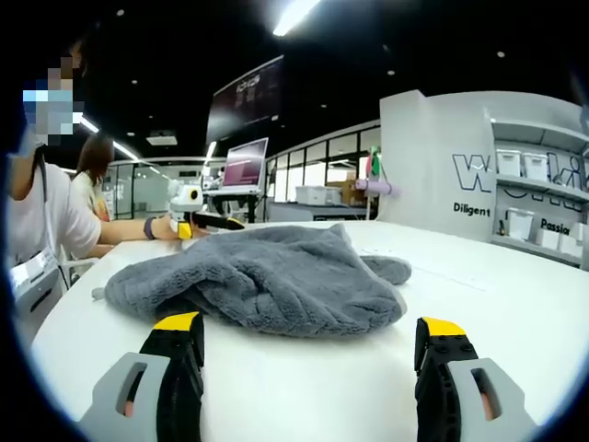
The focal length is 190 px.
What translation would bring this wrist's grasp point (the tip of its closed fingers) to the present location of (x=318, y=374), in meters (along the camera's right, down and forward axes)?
(-0.003, 0.042, -0.022)

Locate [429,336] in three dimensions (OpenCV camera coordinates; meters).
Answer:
(0.062, 0.053, 0.073)

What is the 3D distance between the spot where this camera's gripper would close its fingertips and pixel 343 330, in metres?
0.033

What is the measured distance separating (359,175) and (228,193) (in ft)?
12.123

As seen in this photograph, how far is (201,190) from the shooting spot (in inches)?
16.72

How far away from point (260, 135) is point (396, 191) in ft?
7.330

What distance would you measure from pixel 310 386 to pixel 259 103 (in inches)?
35.96

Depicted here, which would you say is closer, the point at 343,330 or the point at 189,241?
the point at 343,330

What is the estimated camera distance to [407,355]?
0.379 ft

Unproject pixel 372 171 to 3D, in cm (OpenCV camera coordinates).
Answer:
(86.3, -78.0, 237.4)

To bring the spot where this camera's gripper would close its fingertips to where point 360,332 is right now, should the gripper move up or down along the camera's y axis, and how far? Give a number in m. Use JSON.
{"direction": "down", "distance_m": 0.029}

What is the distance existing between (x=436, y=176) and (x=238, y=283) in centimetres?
272.3

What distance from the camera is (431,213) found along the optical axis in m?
2.191

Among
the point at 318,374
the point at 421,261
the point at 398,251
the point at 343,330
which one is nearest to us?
the point at 318,374

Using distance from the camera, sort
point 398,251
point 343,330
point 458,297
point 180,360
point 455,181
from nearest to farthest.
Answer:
point 180,360 < point 343,330 < point 458,297 < point 398,251 < point 455,181

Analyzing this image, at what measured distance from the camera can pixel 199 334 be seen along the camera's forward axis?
0.281 feet

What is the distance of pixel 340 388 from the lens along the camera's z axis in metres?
0.093

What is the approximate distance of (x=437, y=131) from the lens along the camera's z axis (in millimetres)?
1952

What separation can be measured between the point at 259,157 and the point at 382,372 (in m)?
0.873

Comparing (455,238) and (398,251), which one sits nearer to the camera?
(398,251)

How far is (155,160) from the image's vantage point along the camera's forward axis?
4891 mm

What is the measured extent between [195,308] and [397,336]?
0.192 metres

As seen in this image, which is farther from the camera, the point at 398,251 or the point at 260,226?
the point at 260,226

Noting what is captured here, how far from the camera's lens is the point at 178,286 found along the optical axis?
13.3 centimetres

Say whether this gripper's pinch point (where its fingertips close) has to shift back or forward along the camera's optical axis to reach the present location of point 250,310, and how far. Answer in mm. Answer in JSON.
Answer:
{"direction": "forward", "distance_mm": 23}

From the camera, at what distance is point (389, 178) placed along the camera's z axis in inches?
100.61

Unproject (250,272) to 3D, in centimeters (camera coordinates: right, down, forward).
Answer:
(-5.0, 3.7, 16.7)
